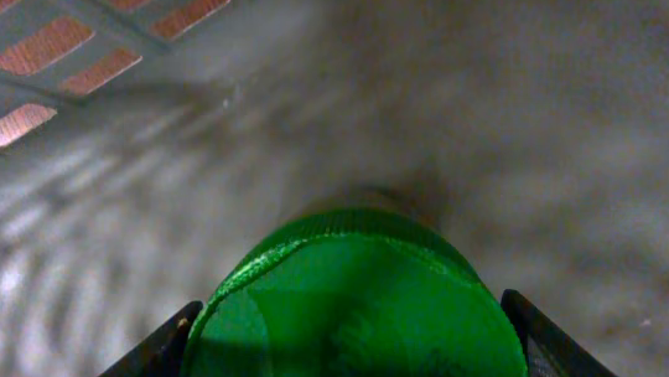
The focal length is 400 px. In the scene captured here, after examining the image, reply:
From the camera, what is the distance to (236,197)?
6.33 inches

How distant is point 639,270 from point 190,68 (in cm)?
18.6

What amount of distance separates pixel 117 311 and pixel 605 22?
0.725 feet

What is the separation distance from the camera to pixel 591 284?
14.8cm

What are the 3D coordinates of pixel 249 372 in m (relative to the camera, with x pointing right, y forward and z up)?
(-0.017, 0.079, -0.036)

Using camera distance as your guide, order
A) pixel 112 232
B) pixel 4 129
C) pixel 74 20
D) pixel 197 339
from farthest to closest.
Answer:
pixel 112 232
pixel 4 129
pixel 74 20
pixel 197 339

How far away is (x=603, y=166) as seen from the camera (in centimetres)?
14.5

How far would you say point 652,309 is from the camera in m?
0.146

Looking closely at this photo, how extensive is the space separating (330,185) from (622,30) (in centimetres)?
12.1

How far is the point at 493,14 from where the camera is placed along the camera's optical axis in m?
0.146

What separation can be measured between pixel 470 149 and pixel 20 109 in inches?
6.10

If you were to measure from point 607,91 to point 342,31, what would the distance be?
0.329ft

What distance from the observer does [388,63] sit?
0.495ft

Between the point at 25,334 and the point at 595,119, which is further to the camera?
the point at 25,334

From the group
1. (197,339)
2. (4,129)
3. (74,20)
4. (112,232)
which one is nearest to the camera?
(197,339)

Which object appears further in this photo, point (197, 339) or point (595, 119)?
point (595, 119)

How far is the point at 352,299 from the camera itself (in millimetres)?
79

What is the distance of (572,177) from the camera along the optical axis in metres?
0.146

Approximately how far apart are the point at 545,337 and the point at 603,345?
107 millimetres

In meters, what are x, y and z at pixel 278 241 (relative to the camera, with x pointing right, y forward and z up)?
(-0.011, 0.080, -0.010)

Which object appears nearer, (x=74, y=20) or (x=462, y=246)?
(x=74, y=20)

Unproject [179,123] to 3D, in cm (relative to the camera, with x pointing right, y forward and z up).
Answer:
(-6.2, 16.1, 2.6)

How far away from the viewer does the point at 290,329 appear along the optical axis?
8.0 cm
